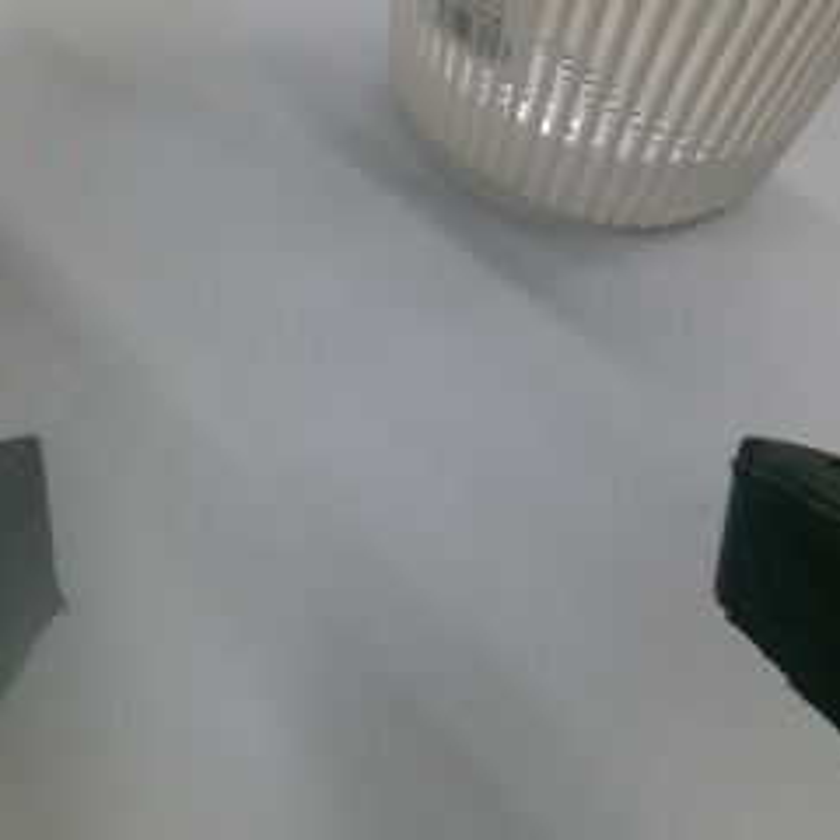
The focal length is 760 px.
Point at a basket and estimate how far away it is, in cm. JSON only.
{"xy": [628, 96], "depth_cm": 20.7}
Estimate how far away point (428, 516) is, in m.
0.192
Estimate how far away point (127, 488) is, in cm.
19.5
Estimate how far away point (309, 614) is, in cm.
17.8
